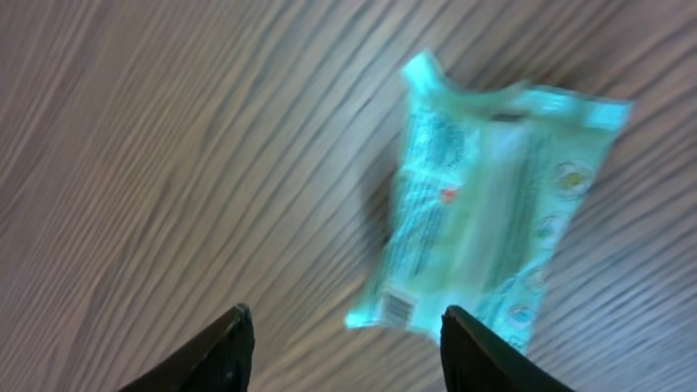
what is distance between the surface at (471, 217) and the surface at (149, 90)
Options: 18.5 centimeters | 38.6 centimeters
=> 18.5 centimeters
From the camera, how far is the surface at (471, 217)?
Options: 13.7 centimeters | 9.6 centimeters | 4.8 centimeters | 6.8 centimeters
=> 13.7 centimeters
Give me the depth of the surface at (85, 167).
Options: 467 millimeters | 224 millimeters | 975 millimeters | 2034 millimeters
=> 224 millimeters
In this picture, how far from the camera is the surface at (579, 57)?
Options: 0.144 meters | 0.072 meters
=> 0.144 meters
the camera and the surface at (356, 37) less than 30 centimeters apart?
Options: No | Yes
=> Yes
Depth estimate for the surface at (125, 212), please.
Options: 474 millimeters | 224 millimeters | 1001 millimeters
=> 224 millimeters
